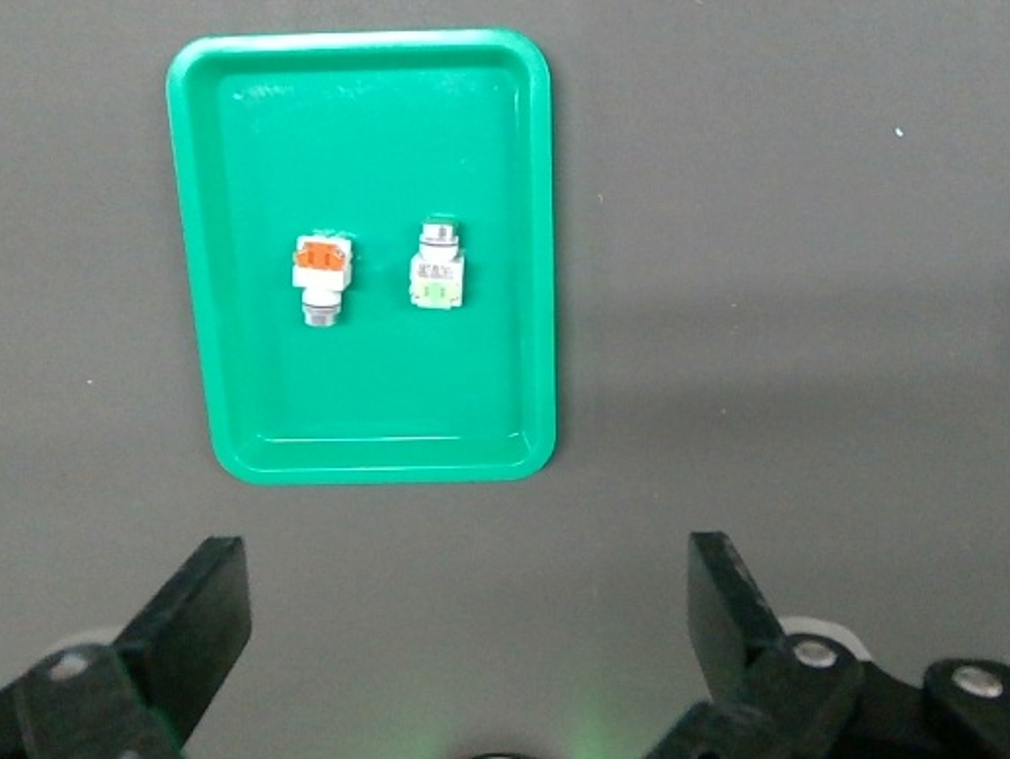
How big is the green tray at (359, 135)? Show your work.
Real size ≈ 33.0 cm
Edges: (358, 34), (367, 481)
Size in the image = sqrt((367 - 358)^2 + (481 - 34)^2) = 447 px
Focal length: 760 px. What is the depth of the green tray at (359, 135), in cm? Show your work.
Distance = focal length * real size / size in the image = 760 * 33.0 / 447 = 56.1 cm
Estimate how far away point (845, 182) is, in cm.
55.8
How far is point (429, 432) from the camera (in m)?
0.604
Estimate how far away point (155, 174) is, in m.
0.558
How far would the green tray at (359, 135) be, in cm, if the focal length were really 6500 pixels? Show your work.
Distance = focal length * real size / size in the image = 6500 * 33.0 / 447 = 479.9 cm
